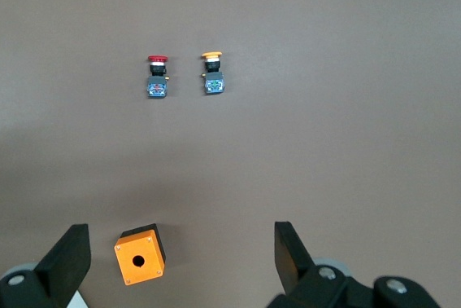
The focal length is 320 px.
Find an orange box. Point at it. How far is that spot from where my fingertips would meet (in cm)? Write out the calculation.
Where the fingertips would meet: pixel (182, 228), depth ≈ 16.4 cm
Orange box: pixel (138, 248), depth ≈ 56.9 cm
Forward = object depth - fingertip depth = 56.9 - 16.4 = 40.5 cm
Right of the fingertips ≈ -10.6 cm
Down from the fingertips ≈ 18.5 cm
Total distance = √(forward² + right² + down²) = √(40.5² + (-10.6)² + 18.5²) = 45.8 cm
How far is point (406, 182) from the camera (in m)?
0.631
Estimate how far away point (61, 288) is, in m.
0.120
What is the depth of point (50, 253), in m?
0.122
